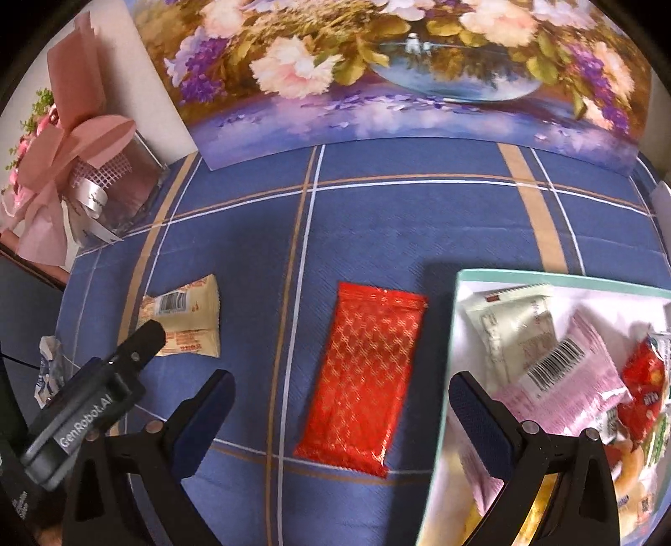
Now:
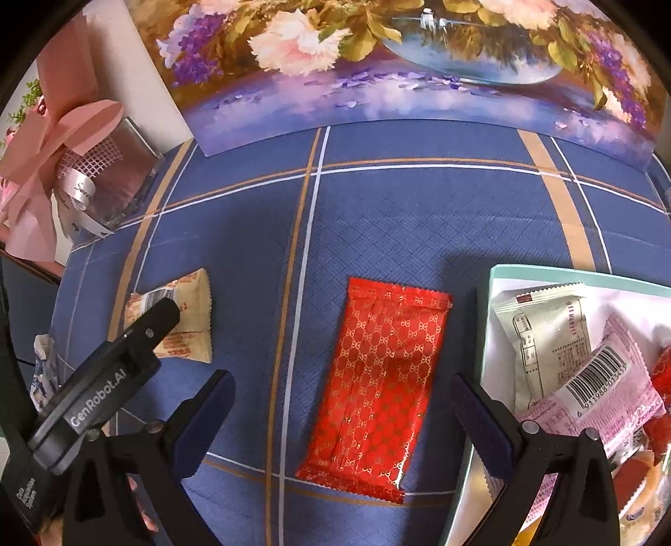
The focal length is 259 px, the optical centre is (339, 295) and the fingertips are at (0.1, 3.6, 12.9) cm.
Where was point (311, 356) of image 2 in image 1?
[307, 349]
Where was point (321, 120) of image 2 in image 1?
[316, 139]
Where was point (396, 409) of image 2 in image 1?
[379, 394]
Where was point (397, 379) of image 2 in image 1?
[379, 367]
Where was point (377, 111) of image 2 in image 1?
[366, 131]
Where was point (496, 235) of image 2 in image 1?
[470, 244]
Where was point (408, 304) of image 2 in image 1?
[389, 304]
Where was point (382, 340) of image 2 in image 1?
[367, 335]
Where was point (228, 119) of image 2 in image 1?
[231, 137]
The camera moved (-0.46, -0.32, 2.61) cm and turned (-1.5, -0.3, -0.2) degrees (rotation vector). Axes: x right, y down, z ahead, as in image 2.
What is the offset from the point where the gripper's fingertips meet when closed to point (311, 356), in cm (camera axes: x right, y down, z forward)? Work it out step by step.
In image 1: (307, 349)
Lens distortion: small
Corrected for the turn = (307, 349) rotated by (1.5, 0.3, 0.2) degrees = (308, 342)
Disparity in y = 342 - 356 = -14 px
Pixels from centre = 342 - 295 = 47 px
Depth = (focal length * move down - pixels from centre * move ahead) / disparity = (259 * (-0.32) - 47 * 2.61) / (-14) = (-82.88 - 122.67) / (-14) = -205.55 / (-14) = 14.7 cm
Right of the camera = (x - centre x) * depth / focal length = (311 - 339) * 14.7 / 259 = -1.6 cm
Down from the camera = (y - centre y) * depth / focal length = (356 - 295) * 14.7 / 259 = 3.5 cm
From the fingertips = (right, down, depth) - fingertips = (-1.6, 3.5, 14.7) - (0.1, 3.6, 12.9) = (-1.7, -0.1, 1.8) cm
Between the fingers? no
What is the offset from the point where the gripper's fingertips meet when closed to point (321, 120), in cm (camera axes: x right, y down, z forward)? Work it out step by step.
In image 1: (316, 139)
Lens distortion: too large to triangulate
Estimated depth: about 20.8 cm
Right of the camera: about -1.7 cm
Down from the camera: about -17.0 cm
From the fingertips = (right, down, depth) - fingertips = (-1.7, -17.0, 20.8) - (0.1, 3.6, 12.9) = (-1.8, -20.6, 7.9) cm
Between the fingers? no
